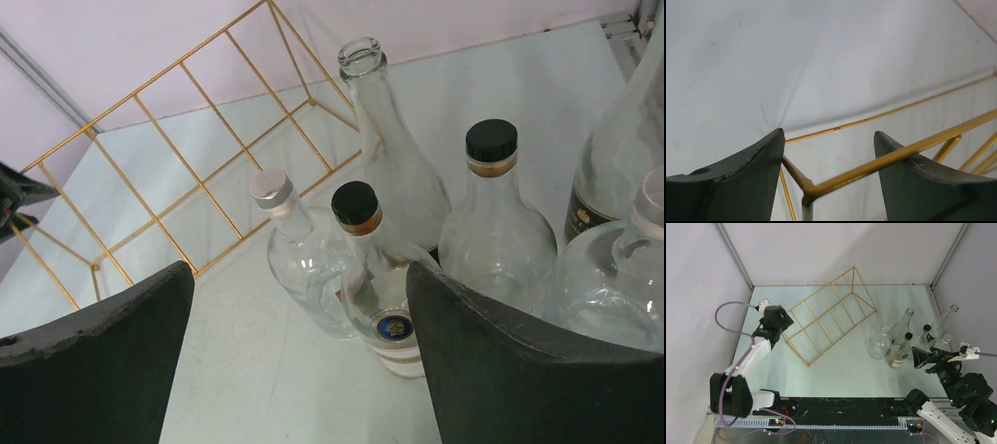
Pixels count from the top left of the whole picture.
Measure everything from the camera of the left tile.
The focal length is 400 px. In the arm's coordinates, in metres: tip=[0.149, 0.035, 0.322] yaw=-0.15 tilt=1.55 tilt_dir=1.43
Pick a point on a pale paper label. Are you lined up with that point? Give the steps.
Pale paper label: pixel (399, 357)
Spot straight below the gripper: (426, 431)
Gap right in the picture ~ -0.002 m
Gap up in the picture ~ 0.044 m
Picture right, in the arm's axes = (cos(yaw), sin(yaw)) = (cos(-0.15), sin(-0.15)) = (0.989, -0.149)
Picture up, in the arm's axes = (-sin(yaw), cos(yaw)) = (0.149, 0.989)
Move = gap right * picture right + gap up * picture up = -0.002 * (0.989, -0.149) + 0.044 * (0.149, 0.989) = (0.005, 0.044) m
Goal = tip + move = (0.149, 0.035) + (0.005, 0.044) = (0.154, 0.079) m
Length of the move = sqrt(0.005**2 + 0.044**2) = 0.044 m
Lined up (within 0.02 m)? 0.044 >= 0.02, so no
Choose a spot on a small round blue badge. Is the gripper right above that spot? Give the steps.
Small round blue badge: pixel (393, 328)
Spot straight below the gripper: (426, 431)
Gap right in the picture ~ 0.005 m (measured in the arm's xy plane; from this camera angle, the point appears left of the landing spot)
Gap up in the picture ~ 0.048 m
Picture right, in the arm's axes = (cos(yaw), sin(yaw)) = (cos(-0.15), sin(-0.15)) = (0.989, -0.149)
Picture up, in the arm's axes = (-sin(yaw), cos(yaw)) = (0.149, 0.989)
Move = gap right * picture right + gap up * picture up = 0.005 * (0.989, -0.149) + 0.048 * (0.149, 0.989) = (0.012, 0.047) m
Goal = tip + move = (0.149, 0.035) + (0.012, 0.047) = (0.161, 0.082) m
Length of the move = sqrt(0.012**2 + 0.047**2) = 0.049 m
Lined up (within 0.02 m)? 0.049 >= 0.02, so no
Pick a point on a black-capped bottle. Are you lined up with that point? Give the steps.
Black-capped bottle: pixel (377, 278)
Spot straight below the gripper: (426, 431)
Gap right in the picture ~ 0.005 m (measured in the arm's xy plane; from this camera angle, the point appears left of the landing spot)
Gap up in the picture ~ 0.069 m
Picture right, in the arm's axes = (cos(yaw), sin(yaw)) = (cos(-0.15), sin(-0.15)) = (0.989, -0.149)
Picture up, in the arm's axes = (-sin(yaw), cos(yaw)) = (0.149, 0.989)
Move = gap right * picture right + gap up * picture up = 0.005 * (0.989, -0.149) + 0.069 * (0.149, 0.989) = (0.015, 0.067) m
Goal = tip + move = (0.149, 0.035) + (0.015, 0.067) = (0.164, 0.102) m
Length of the move = sqrt(0.015**2 + 0.067**2) = 0.069 m
Lined up (within 0.02 m)? 0.069 >= 0.02, so no
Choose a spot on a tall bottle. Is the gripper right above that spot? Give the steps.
Tall bottle: pixel (635, 139)
Spot straight below the gripper: (426, 431)
Gap right in the picture ~ 0.196 m
Gap up in the picture ~ 0.136 m
Picture right, in the arm's axes = (cos(yaw), sin(yaw)) = (cos(-0.15), sin(-0.15)) = (0.989, -0.149)
Picture up, in the arm's axes = (-sin(yaw), cos(yaw)) = (0.149, 0.989)
Move = gap right * picture right + gap up * picture up = 0.196 * (0.989, -0.149) + 0.136 * (0.149, 0.989) = (0.214, 0.105) m
Goal = tip + move = (0.149, 0.035) + (0.214, 0.105) = (0.363, 0.140) m
Length of the move = sqrt(0.214**2 + 0.105**2) = 0.238 m
Lined up (within 0.02 m)? 0.238 >= 0.02, so no
